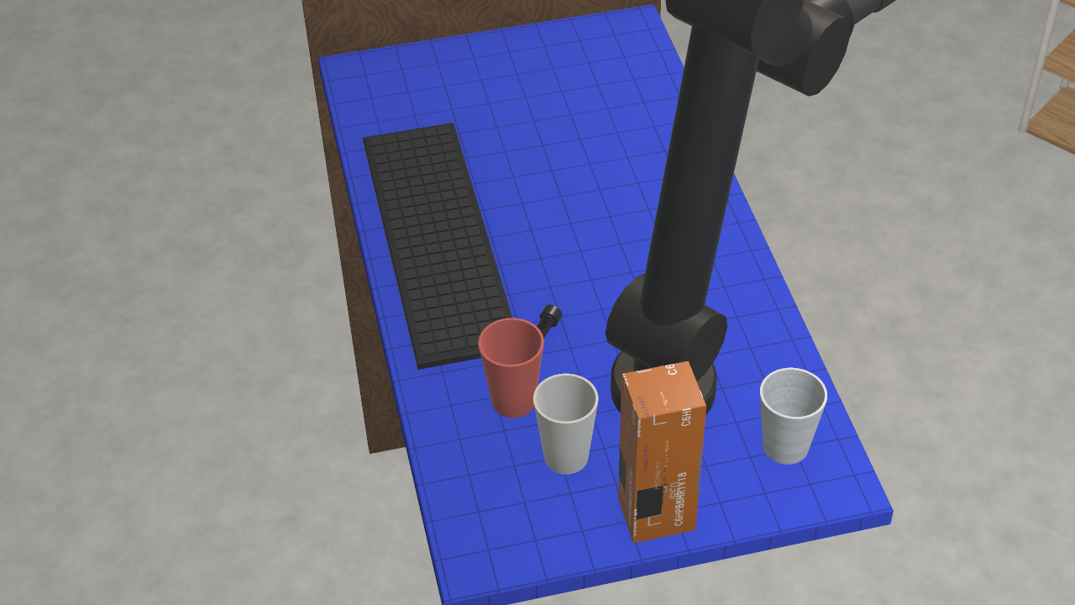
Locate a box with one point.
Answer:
(660, 450)

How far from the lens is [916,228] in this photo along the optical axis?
139.24 inches

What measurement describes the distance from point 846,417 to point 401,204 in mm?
659

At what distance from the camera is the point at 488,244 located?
2.159m

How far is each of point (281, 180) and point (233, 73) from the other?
16.16 inches

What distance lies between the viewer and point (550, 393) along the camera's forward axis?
1890mm

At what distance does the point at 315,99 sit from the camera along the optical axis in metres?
3.869

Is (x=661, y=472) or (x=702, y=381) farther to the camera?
(x=702, y=381)

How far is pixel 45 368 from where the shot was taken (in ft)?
10.855

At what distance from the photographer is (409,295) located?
2094mm

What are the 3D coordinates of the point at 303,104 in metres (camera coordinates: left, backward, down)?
(0.546, -3.858, -0.462)

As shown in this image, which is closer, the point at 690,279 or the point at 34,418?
the point at 690,279

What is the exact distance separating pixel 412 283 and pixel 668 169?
1.531 ft

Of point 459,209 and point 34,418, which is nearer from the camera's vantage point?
point 459,209

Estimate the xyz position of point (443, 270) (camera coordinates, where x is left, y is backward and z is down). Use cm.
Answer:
(12.0, -212.3, -4.2)

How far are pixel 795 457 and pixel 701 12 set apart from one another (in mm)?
560

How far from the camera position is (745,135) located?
3.754m

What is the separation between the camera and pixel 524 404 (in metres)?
1.958

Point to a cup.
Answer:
[566, 407]
